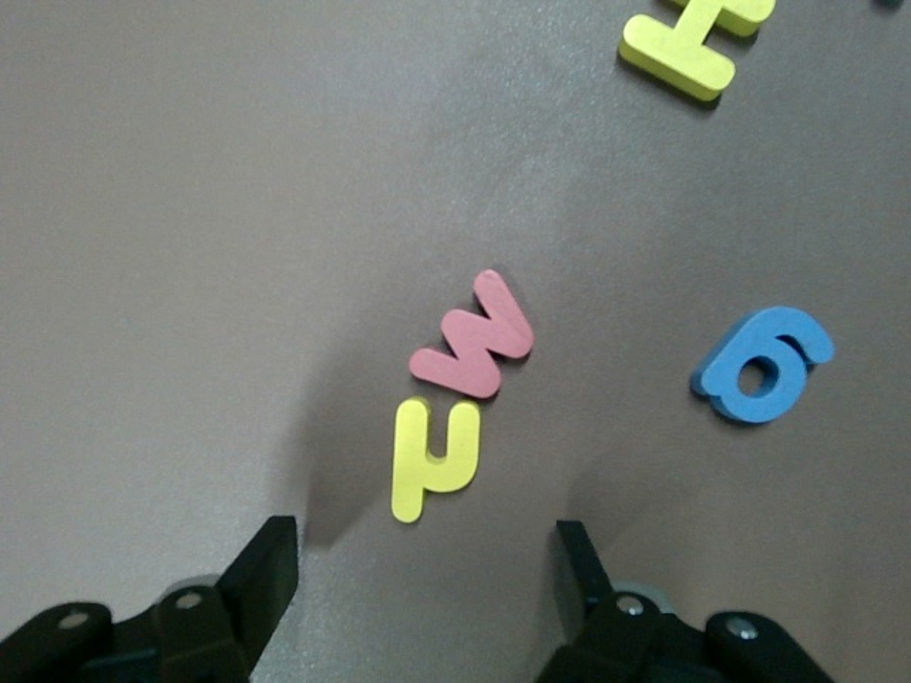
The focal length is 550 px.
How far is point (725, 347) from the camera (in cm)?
14.7
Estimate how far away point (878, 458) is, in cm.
15.1
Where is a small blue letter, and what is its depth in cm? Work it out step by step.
Position in the image: (779, 337)
Endpoints: (723, 413), (806, 313)
Span in pixels = √((806 − 723)² + (413 − 313)²) = 130 px
Real span ≈ 3.4 cm
Depth = focal length × real span / span in pixels = 550 × 3.4 / 130 = 14.4 cm
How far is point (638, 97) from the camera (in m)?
0.15
